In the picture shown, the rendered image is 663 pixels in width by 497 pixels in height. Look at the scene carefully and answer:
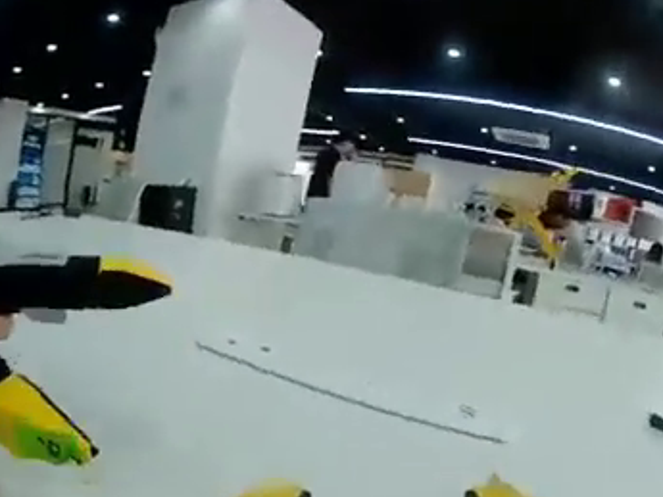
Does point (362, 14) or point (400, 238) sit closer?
point (400, 238)

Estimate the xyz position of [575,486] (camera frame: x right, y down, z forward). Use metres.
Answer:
(0.161, 0.158, 0.201)

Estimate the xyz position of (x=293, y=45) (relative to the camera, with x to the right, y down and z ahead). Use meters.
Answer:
(-0.377, -1.783, 3.230)

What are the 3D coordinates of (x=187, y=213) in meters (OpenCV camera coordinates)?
(-1.025, -0.260, 2.758)

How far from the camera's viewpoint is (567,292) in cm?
193.8

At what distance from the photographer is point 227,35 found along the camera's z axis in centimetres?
276.4

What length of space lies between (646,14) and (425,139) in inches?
132.96

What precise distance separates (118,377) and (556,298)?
219.1 cm

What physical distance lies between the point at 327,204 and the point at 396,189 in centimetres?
203.6

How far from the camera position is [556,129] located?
4.827 metres

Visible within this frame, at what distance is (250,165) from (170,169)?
654mm

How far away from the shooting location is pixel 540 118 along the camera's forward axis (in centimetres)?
468.6

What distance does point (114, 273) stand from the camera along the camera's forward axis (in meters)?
0.226

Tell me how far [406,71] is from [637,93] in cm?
280.6

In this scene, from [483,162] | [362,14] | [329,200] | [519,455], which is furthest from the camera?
[483,162]

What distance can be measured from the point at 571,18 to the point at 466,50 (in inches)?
54.01

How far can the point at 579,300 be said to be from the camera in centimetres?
190.5

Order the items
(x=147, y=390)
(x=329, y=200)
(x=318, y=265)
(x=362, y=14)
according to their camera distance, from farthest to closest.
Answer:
(x=362, y=14) → (x=329, y=200) → (x=318, y=265) → (x=147, y=390)

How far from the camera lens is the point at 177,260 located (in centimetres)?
80.0

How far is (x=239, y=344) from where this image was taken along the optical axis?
40.1 centimetres

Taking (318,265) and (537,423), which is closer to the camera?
(537,423)

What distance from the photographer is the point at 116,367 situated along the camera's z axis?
1.002 feet

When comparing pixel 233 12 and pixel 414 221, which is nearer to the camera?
pixel 414 221
